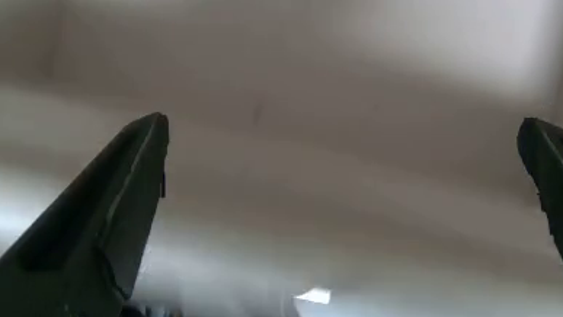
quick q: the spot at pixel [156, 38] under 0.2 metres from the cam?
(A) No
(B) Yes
A
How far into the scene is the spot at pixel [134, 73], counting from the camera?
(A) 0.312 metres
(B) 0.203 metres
A
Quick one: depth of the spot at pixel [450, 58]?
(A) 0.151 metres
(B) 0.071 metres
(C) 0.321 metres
C
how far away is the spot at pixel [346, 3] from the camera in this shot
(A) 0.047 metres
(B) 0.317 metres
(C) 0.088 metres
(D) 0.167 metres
B
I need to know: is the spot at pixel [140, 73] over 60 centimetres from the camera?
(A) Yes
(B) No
B
